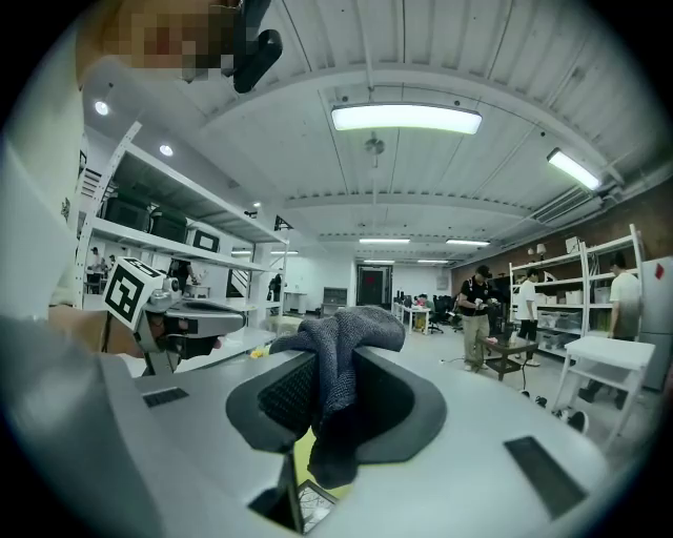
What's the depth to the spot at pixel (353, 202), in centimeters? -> About 266.9 cm.
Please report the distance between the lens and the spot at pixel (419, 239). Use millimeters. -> Roughly 4338 mm.
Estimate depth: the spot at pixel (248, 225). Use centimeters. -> 156.3 cm.
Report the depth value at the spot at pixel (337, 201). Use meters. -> Maybe 2.731 m.
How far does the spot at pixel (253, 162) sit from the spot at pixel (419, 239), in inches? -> My estimate is 173.7 in.
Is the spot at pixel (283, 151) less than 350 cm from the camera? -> yes
